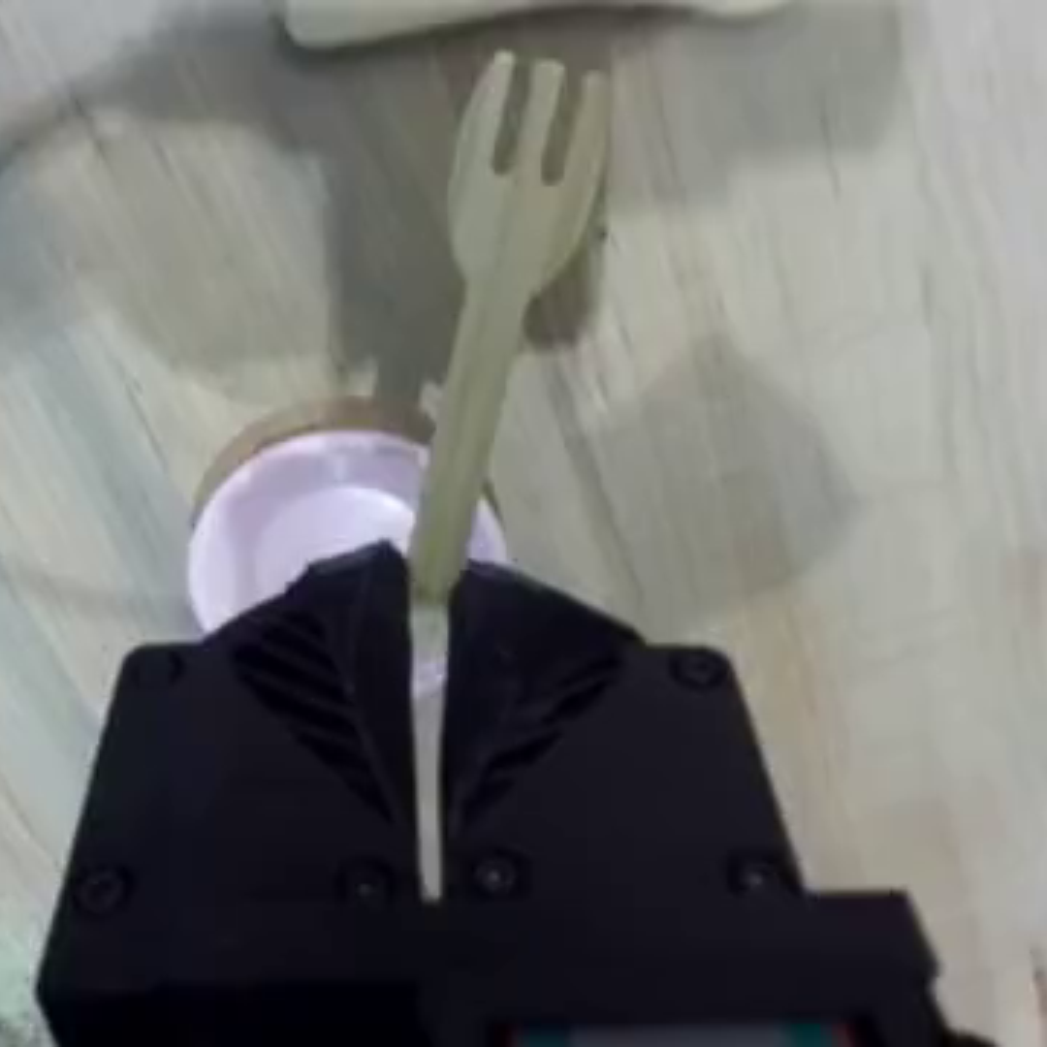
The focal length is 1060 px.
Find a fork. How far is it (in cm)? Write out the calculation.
Pixel: (522, 205)
Edges: (420, 594), (553, 61)
Apparent span = sqrt((553 - 420)^2 + (594 - 61)^2) = 549 px
Physical span: about 9.7 cm
Depth = focal length * physical span / apparent span = 1060 * 9.7 / 549 = 18.7 cm
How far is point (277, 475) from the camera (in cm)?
25.1
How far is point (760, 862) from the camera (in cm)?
12.6
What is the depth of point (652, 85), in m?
0.23
